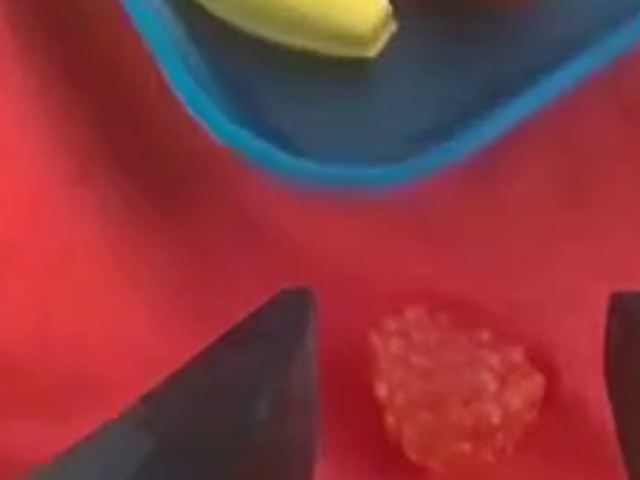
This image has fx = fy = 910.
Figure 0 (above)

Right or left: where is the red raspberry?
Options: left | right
right
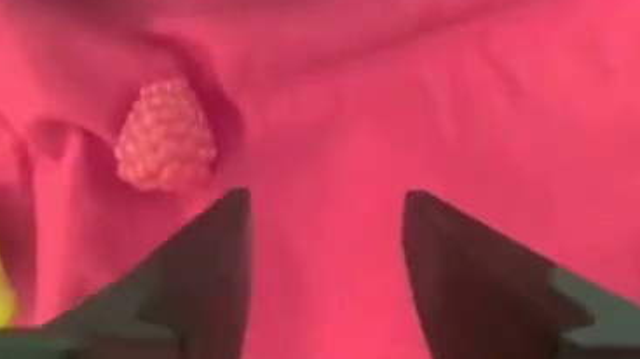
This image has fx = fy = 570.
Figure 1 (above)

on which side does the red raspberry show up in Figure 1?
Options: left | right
left
